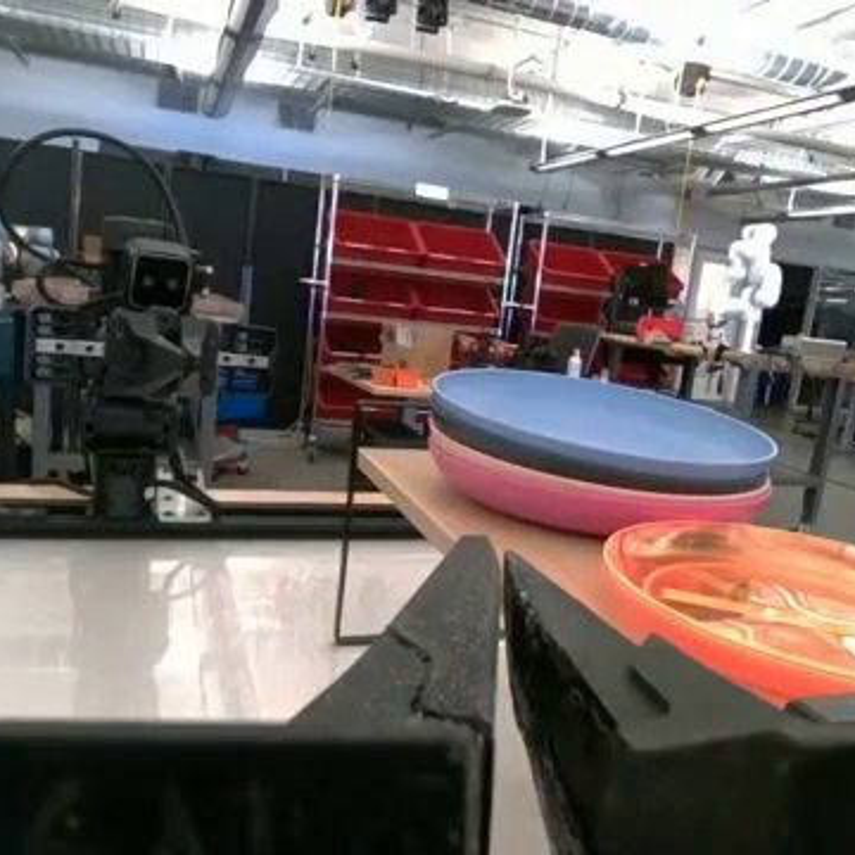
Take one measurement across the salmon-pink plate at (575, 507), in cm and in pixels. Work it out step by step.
Actual size ≈ 15.3 cm
Edges: (440, 470), (742, 520)
Apparent size = √((742 - 440)² + (520 - 470)²) = 306 px
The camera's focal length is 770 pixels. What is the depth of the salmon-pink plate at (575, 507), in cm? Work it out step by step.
Distance from the camera = focal length · actual size / apparent size = 770 · 15.3 / 306 = 38.5 cm
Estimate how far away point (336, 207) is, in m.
4.337
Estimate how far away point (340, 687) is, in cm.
6.5
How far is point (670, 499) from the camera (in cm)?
36.1
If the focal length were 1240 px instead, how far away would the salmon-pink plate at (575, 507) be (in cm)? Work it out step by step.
Distance from the camera = focal length · actual size / apparent size = 1240 · 15.3 / 306 = 62.0 cm
